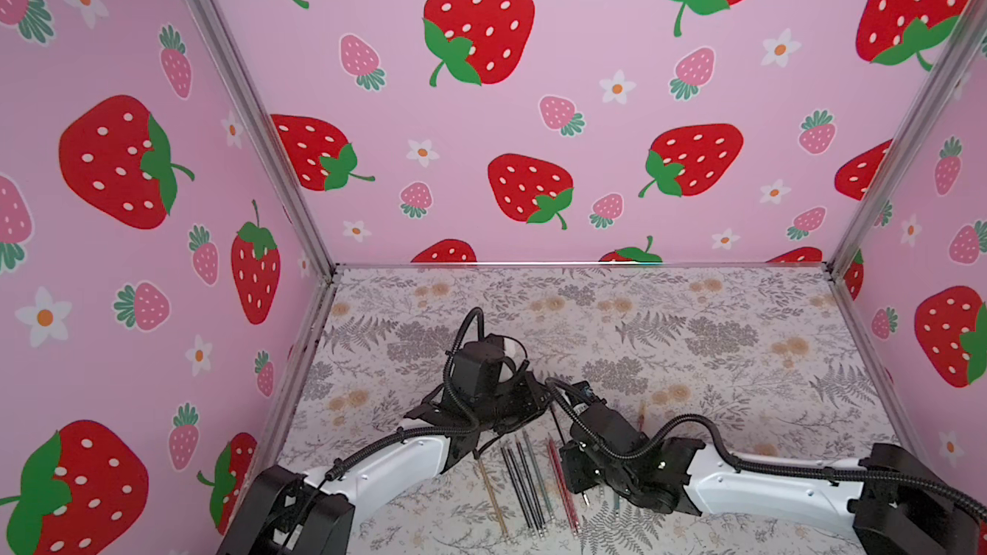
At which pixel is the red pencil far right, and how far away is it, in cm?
(557, 467), 92.9 cm
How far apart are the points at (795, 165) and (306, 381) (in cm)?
106.1
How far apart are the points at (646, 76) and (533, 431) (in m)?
0.663
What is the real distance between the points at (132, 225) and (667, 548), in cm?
89.1
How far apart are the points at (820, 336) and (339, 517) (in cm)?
100.4
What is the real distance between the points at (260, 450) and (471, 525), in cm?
44.2
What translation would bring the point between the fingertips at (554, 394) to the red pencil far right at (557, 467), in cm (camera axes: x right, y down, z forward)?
0.6, 13.3, 4.7
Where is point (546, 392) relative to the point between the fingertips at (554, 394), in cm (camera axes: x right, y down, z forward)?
-1.2, -0.3, -0.5
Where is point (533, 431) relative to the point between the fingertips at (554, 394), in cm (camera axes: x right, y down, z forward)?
-3.8, 8.2, 9.7
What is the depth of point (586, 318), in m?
1.150
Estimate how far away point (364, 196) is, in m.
1.119
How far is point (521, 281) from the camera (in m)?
1.218
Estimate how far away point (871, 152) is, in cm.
105.1
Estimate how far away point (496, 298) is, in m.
1.184
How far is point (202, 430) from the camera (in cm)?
83.7
